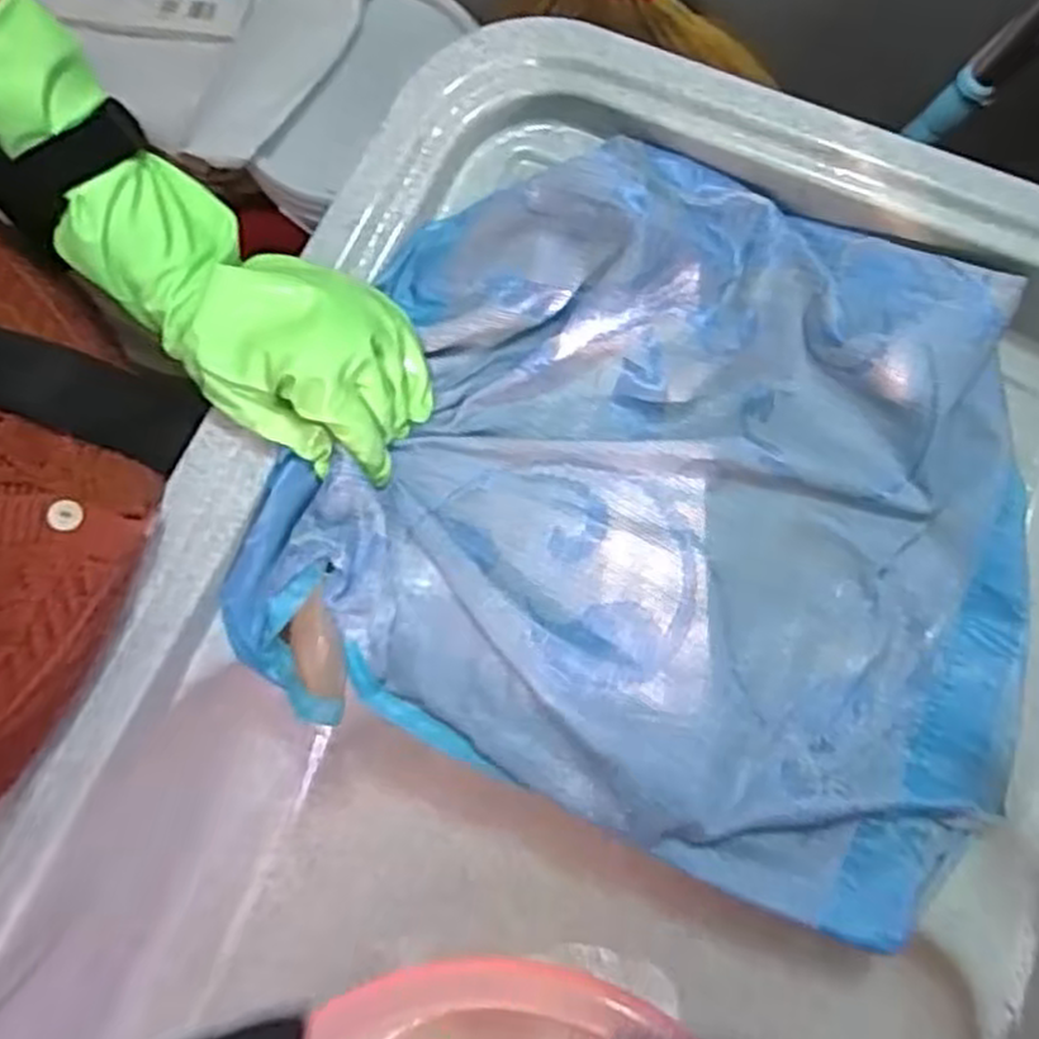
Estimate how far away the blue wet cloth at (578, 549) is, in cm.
43.9
